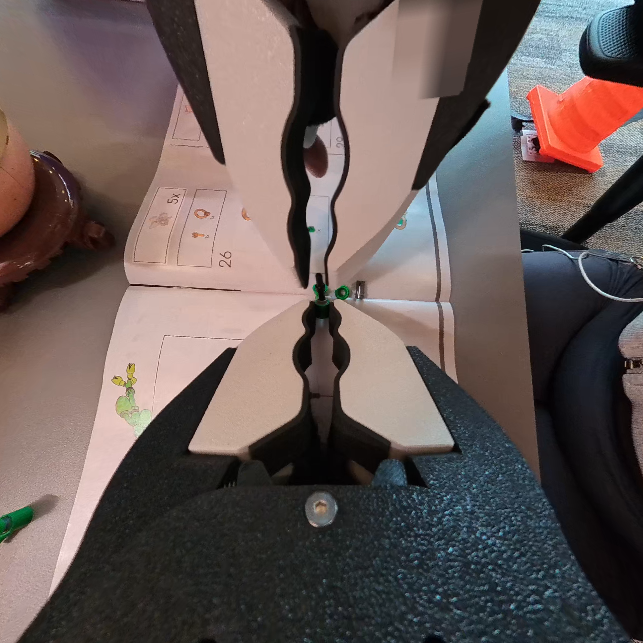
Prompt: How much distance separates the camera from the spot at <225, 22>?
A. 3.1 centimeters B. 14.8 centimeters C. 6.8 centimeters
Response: C.

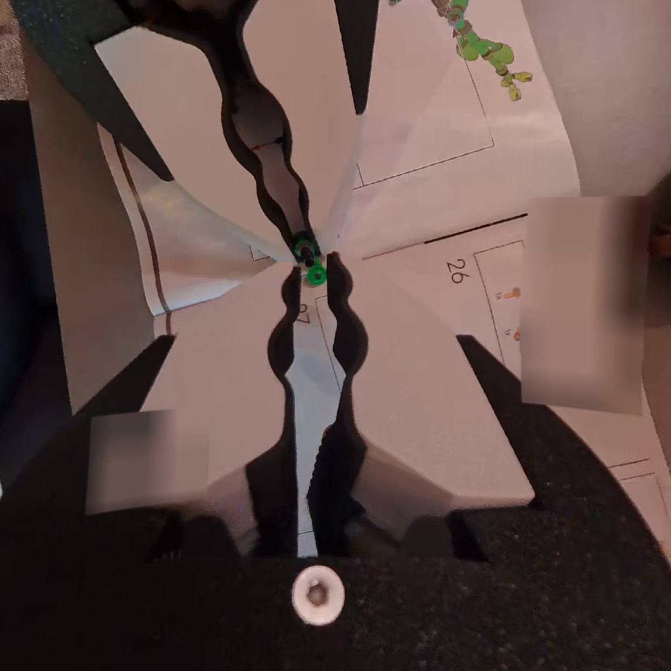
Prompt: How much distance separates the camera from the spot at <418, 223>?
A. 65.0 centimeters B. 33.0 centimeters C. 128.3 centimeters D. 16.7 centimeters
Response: D.

